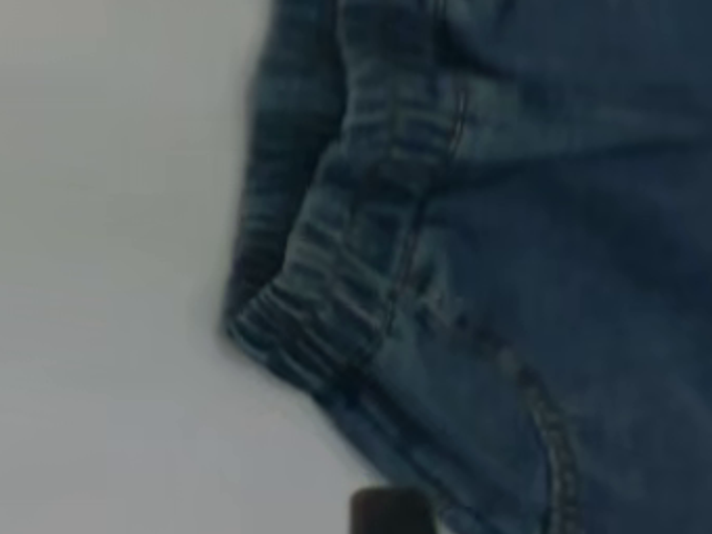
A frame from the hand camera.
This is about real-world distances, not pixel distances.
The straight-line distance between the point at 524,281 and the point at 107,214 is 6.0 inches.
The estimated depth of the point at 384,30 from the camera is 19.2 inches.
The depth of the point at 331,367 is 17.2 inches.
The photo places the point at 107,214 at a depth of 17.7 inches.
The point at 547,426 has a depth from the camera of 17.9 inches.
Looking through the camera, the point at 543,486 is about 17.5 inches away.
